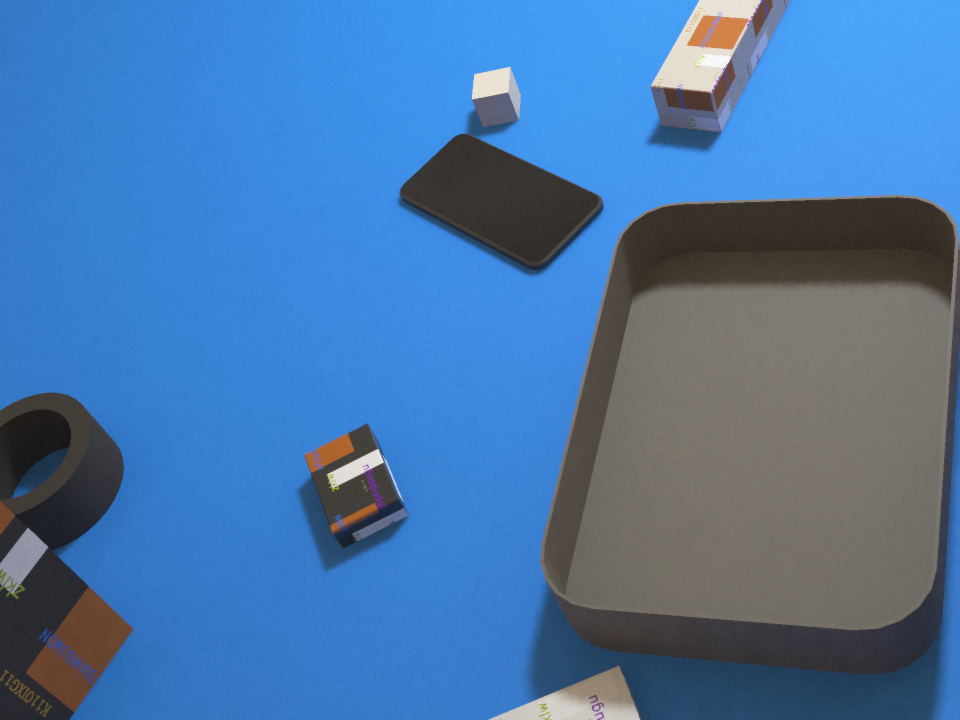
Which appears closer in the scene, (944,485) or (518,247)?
(944,485)

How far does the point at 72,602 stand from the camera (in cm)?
87.7

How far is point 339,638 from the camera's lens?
87.6 centimetres

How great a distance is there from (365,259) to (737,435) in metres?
0.345

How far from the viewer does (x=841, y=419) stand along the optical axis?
85.8 centimetres

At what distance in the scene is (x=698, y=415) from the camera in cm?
89.3

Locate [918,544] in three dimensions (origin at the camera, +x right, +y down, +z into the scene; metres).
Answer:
(0.247, 0.104, 0.793)

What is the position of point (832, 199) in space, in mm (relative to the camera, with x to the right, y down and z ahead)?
(226, -103, 903)

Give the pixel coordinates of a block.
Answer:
(496, 97)

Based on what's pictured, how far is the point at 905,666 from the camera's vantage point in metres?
0.754

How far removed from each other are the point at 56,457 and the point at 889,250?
24.21 inches

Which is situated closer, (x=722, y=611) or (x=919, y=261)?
(x=722, y=611)

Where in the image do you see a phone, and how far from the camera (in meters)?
[502,201], 1.061 meters

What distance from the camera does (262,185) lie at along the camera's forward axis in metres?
1.174

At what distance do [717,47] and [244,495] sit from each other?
1.556ft

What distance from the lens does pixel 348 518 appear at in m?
0.904

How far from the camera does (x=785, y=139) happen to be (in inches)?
40.23

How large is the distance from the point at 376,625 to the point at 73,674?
197 millimetres

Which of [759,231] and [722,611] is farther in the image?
[759,231]
